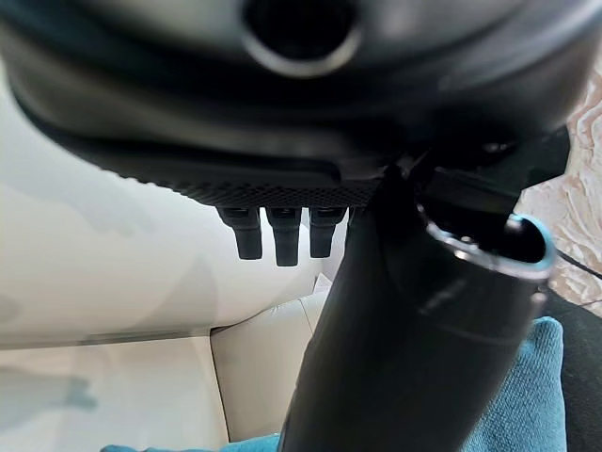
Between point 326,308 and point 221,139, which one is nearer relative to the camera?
point 221,139

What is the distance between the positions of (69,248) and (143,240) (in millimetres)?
52

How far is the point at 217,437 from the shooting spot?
1.278 feet

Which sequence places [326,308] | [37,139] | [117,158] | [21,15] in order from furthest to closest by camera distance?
[37,139], [326,308], [117,158], [21,15]

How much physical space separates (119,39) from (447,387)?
0.306 feet

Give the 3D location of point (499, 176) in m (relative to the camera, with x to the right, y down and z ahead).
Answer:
(0.041, -0.013, 0.063)

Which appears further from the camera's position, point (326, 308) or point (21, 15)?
point (326, 308)

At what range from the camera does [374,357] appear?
69mm

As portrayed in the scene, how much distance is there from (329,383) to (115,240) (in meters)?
0.234

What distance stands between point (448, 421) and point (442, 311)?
0.102ft

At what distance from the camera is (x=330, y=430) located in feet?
0.263

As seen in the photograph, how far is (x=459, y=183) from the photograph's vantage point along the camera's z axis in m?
0.063

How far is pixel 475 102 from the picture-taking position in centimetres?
5.3

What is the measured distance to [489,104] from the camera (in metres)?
0.054

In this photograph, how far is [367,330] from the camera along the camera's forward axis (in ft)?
0.228

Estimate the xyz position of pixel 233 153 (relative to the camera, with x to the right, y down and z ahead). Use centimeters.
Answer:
(-1.7, -1.8, 6.0)

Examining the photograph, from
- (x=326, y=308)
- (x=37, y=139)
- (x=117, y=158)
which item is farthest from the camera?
(x=37, y=139)

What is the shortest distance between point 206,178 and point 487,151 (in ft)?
0.209

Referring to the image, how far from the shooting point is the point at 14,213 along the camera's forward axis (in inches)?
6.94

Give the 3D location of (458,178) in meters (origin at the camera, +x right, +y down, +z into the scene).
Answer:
(0.031, -0.013, 0.062)

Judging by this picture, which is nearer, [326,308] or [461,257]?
[461,257]

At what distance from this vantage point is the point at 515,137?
60 millimetres

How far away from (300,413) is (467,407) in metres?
0.049
